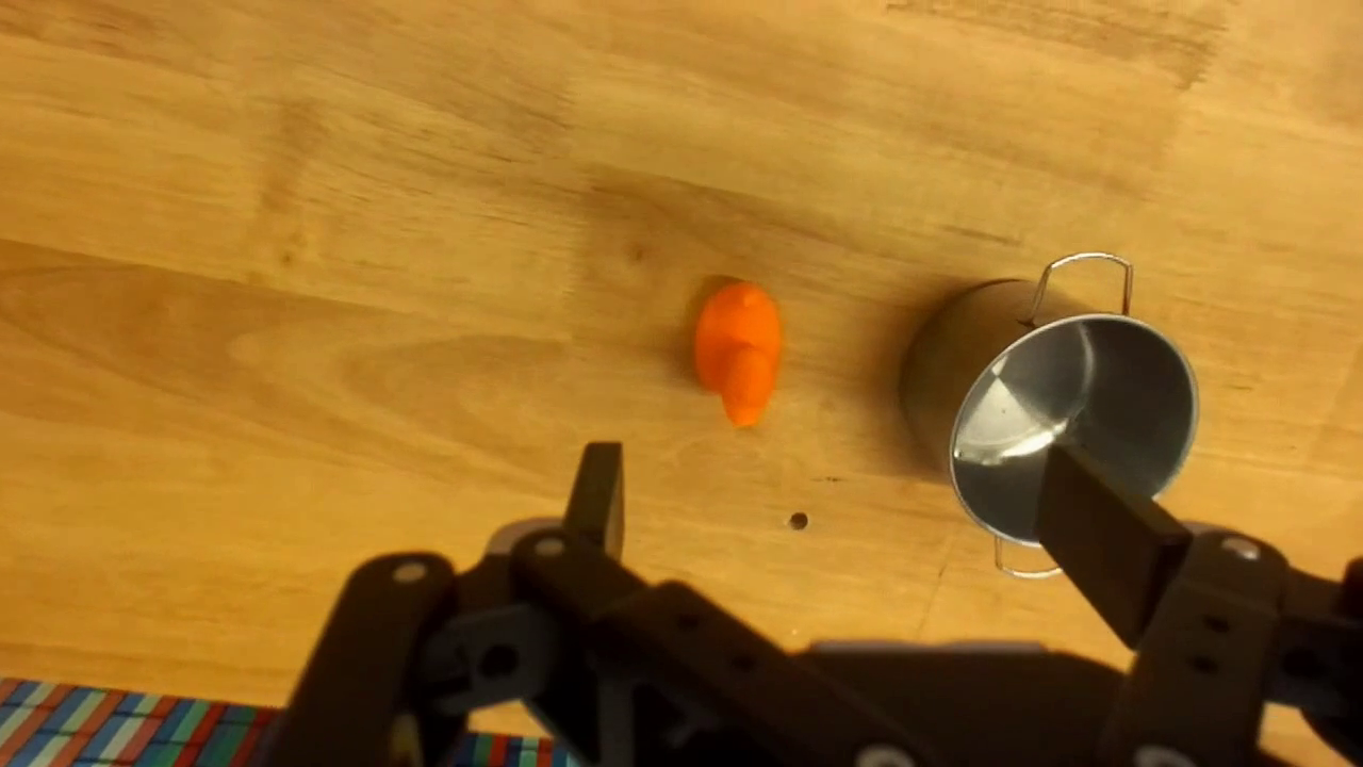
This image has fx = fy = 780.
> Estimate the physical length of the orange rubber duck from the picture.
2.4 inches.
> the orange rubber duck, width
1.4 inches.
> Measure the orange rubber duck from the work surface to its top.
1.1 inches.
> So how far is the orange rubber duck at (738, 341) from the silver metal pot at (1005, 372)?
4.9 inches.
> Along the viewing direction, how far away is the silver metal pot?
13.7 inches.
